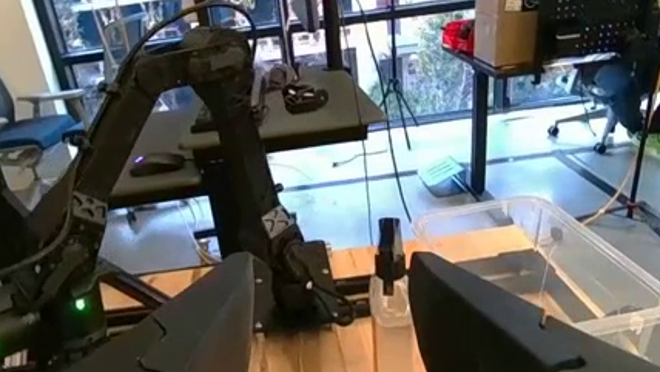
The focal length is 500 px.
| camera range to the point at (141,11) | 129.3in |
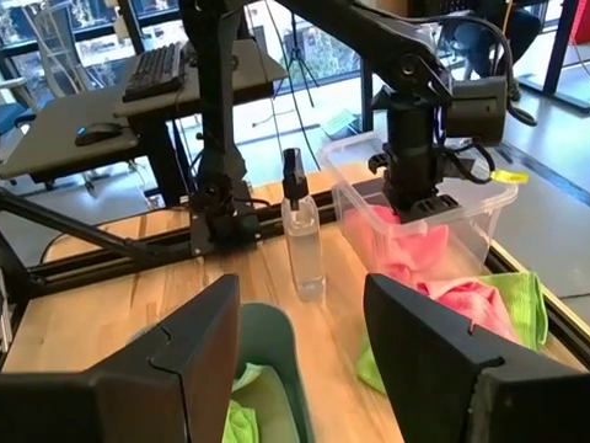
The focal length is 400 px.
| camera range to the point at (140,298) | 24.8in |
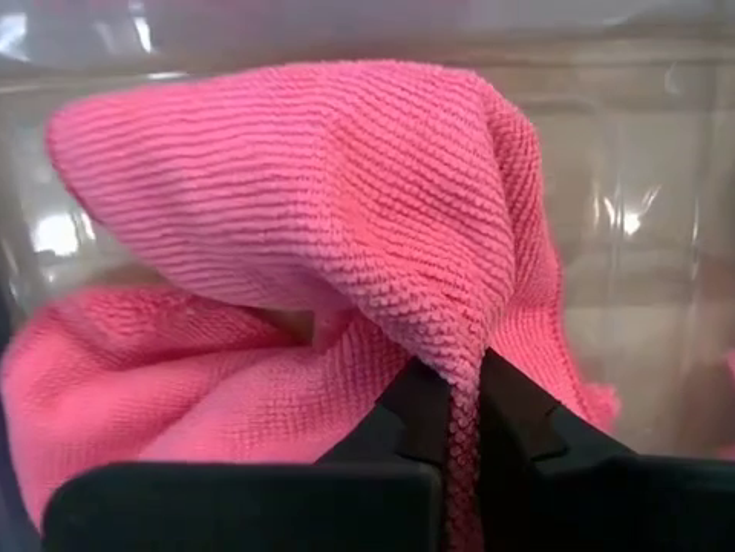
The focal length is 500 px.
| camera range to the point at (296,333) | 5.1in |
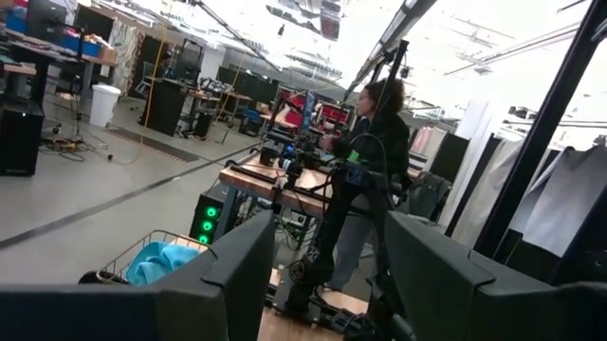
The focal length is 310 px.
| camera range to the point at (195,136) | 236.2in |
